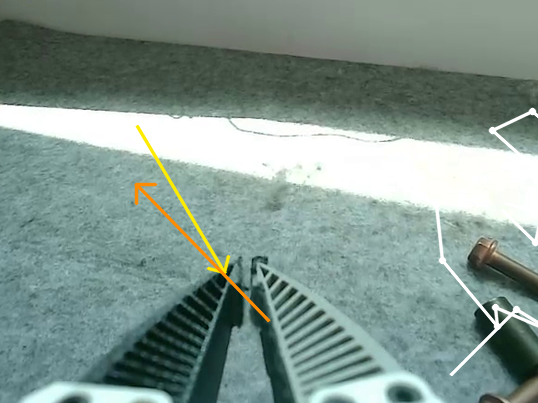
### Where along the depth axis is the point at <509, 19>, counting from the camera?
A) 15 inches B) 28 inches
A

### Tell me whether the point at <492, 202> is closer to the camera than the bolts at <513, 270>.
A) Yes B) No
B

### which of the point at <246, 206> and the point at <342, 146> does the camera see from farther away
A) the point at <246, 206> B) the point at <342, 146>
B

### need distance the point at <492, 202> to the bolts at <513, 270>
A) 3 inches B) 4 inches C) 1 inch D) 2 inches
A

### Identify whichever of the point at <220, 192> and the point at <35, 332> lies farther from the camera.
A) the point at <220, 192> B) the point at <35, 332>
A

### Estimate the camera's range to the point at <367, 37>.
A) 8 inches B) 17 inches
B

